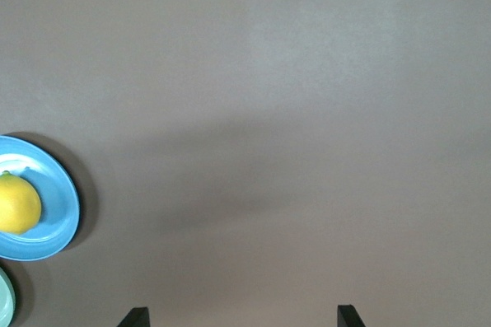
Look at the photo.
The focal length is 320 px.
How should I move, left or right, to get my gripper in line with the lemon?
Answer:
left
How far away along the pointing direction is the lemon from the gripper fingertips?
Answer:
roughly 28.9 cm
